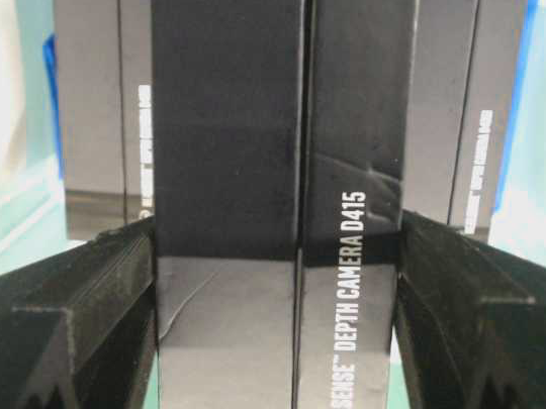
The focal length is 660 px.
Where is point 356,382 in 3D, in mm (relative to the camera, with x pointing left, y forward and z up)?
(-18, 144, -39)

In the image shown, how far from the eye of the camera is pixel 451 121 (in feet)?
0.992

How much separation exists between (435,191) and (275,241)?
20.0cm

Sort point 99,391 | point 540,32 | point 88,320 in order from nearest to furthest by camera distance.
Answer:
point 88,320 < point 99,391 < point 540,32

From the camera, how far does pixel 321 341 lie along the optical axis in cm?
14.2

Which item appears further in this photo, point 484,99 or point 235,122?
point 484,99

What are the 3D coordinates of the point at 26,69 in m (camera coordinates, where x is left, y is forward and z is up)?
(0.132, 0.353, 0.072)

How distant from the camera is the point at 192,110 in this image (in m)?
0.118

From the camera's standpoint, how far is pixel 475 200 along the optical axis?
31.3 cm

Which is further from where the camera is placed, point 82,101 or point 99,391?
point 82,101

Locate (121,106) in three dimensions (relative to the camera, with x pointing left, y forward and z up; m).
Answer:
(0.072, 0.312, 0.046)

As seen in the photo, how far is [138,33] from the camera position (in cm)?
30.0

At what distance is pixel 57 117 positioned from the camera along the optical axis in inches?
15.22

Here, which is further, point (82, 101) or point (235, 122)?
point (82, 101)

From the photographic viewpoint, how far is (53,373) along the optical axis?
0.087 meters

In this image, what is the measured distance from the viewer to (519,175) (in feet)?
1.295

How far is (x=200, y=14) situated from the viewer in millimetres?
112

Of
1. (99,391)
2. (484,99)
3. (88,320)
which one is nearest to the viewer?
(88,320)

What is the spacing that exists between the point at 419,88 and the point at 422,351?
0.642 ft

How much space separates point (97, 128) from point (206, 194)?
20.7 centimetres
